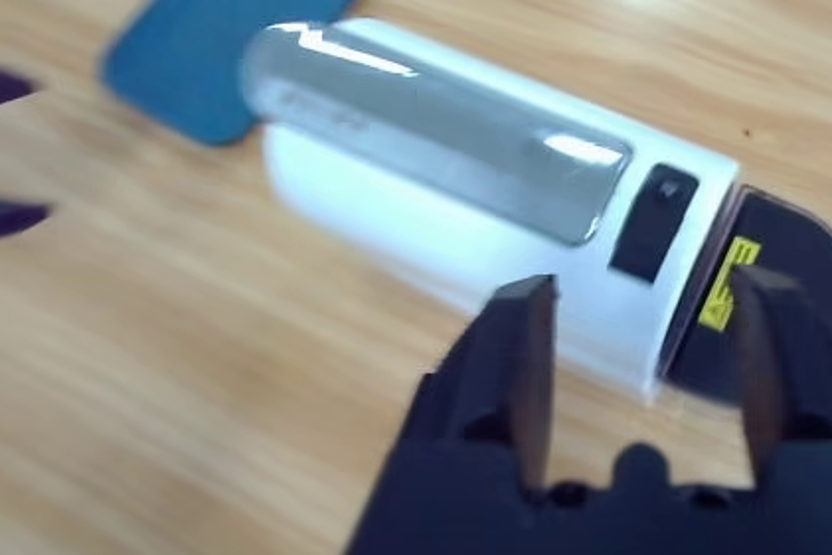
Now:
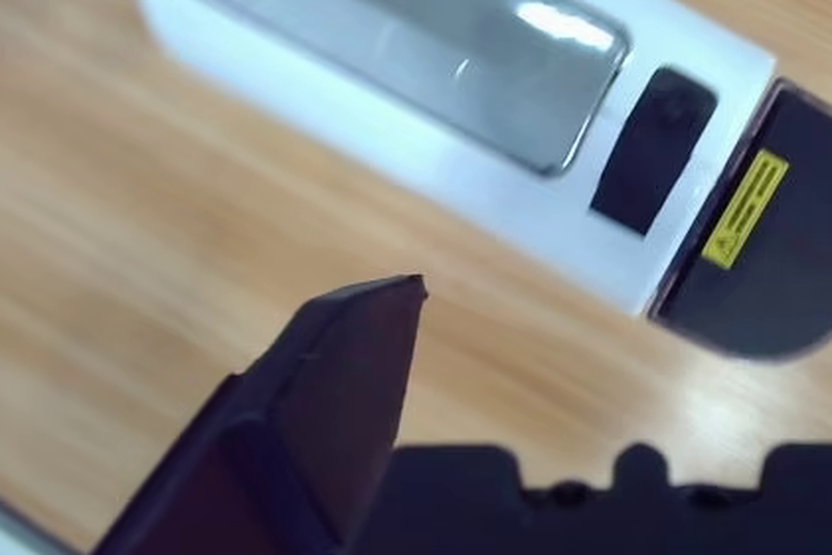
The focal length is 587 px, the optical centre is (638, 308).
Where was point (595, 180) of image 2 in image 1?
[613, 244]
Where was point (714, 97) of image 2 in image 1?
[696, 180]
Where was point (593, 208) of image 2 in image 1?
[612, 265]
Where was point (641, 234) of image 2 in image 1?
[649, 282]
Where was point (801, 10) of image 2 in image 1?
[756, 169]
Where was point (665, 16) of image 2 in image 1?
[656, 137]
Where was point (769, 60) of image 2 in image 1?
[734, 164]
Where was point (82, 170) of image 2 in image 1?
[135, 335]
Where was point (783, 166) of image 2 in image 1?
[756, 247]
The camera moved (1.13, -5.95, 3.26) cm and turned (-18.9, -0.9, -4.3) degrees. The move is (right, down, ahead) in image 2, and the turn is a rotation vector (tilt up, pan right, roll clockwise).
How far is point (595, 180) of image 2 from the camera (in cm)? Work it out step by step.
Same point in image 1: (613, 244)
Lens distortion: small
Corrected for the turn = (613, 244) rotated by (18.9, 0.9, 4.3) degrees = (633, 31)
Parallax in y = 31 - 180 = -149 px
Pixels from centre = 31 - 308 = -277 px
Depth = (focal length × move down - pixels from centre × move ahead) / parallax = (587 × (-5.95) - (-277) × 3.26) / (-149) = (-3492.65 - (-903.02)) / (-149) = -2589.63 / (-149) = 17.4 cm
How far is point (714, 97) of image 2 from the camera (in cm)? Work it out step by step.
Same point in image 1: (696, 180)
Lens distortion: small
Corrected for the turn = (696, 180) rotated by (18.9, 0.9, 4.3) degrees = (733, -42)
Parallax in y = -42 - 97 = -139 px
Pixels from centre = -42 - 308 = -350 px
Depth = (focal length × move down - pixels from centre × move ahead) / parallax = (587 × (-5.95) - (-350) × 3.26) / (-139) = (-3492.65 - (-1141)) / (-139) = -2351.65 / (-139) = 16.9 cm
